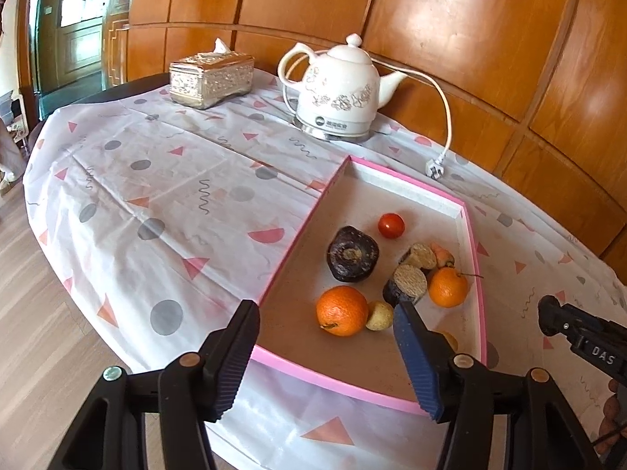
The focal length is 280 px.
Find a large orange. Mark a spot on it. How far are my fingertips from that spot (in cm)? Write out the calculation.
Where the fingertips would meet: at (324, 304), depth ≈ 13.1 cm
Large orange: at (341, 308), depth ≈ 18.9 cm
Ahead = object depth − fingertip depth = 18.9 − 13.1 = 5.8 cm
Right of the fingertips ≈ 1.2 cm
Down from the fingertips ≈ 1.8 cm
Distance = √(ahead² + right² + down²) = √(5.8² + 1.2² + 1.8²) = 6.2 cm
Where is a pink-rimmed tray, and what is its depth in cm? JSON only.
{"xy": [364, 367], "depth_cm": 19.3}
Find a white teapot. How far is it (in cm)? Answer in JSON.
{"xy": [341, 90], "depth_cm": 41.4}
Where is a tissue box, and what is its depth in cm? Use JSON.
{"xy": [203, 79], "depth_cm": 44.3}
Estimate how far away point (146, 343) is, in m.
0.169
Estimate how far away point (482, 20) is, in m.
0.347
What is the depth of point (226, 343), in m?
0.082
